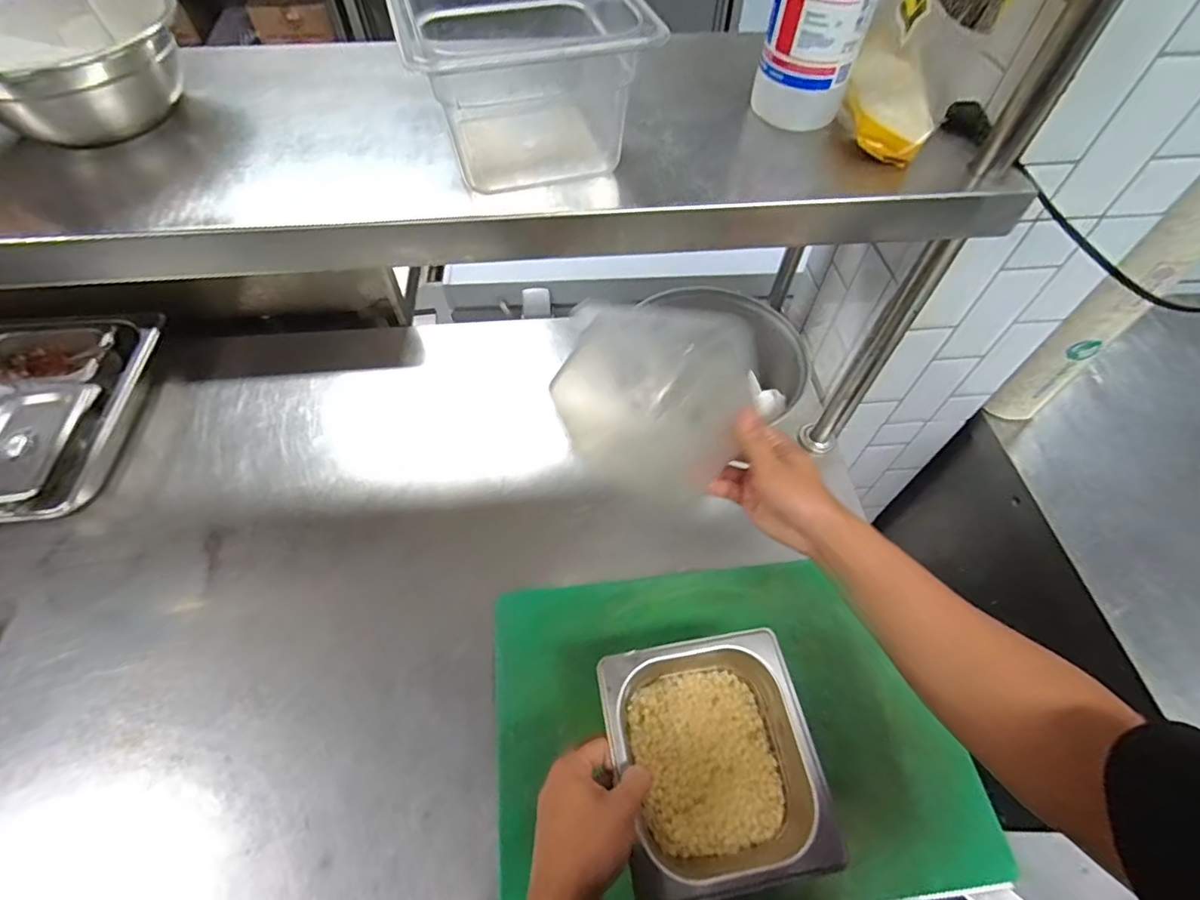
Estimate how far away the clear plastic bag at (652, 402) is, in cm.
44.5
